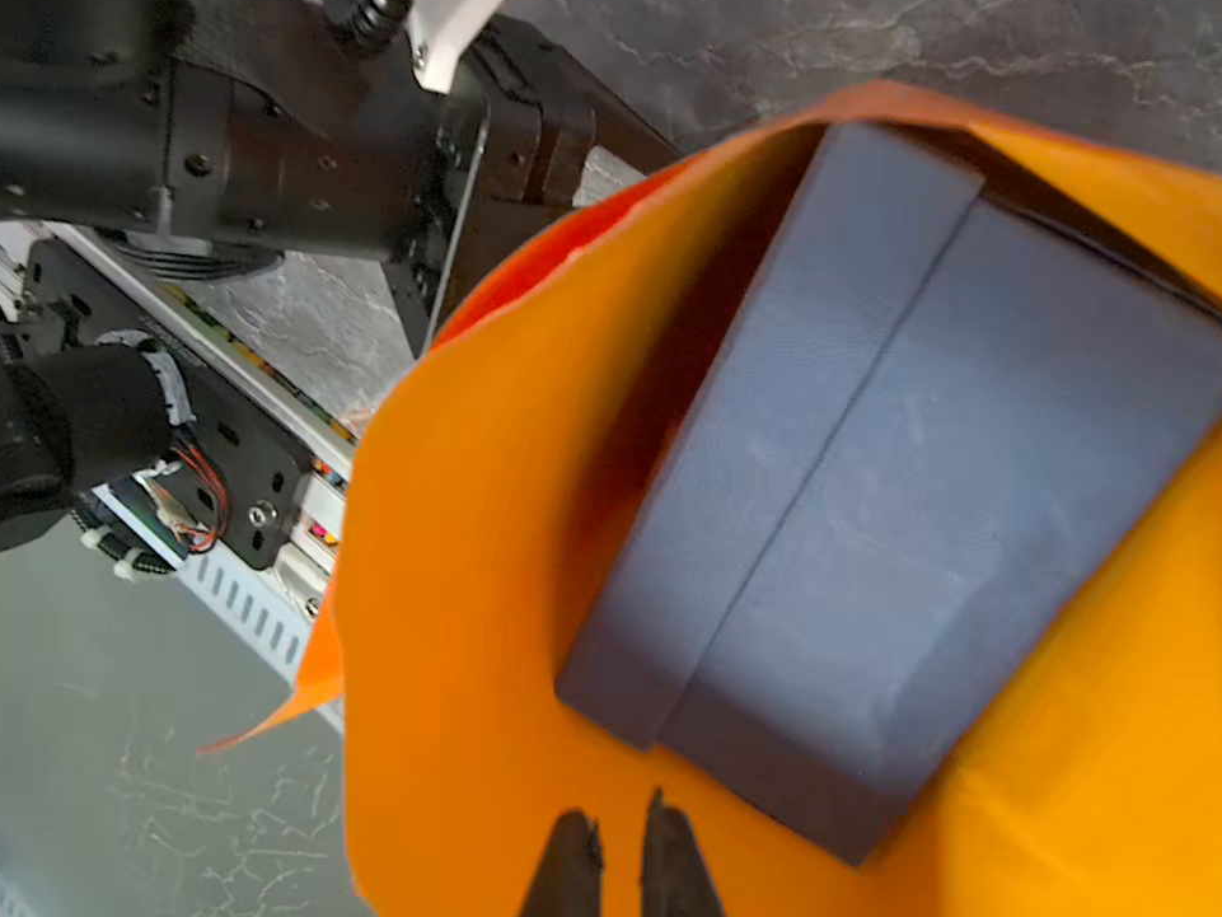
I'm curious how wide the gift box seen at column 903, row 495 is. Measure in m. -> 0.071 m
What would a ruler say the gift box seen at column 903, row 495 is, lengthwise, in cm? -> 11.7 cm
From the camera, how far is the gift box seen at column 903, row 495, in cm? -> 14.8 cm
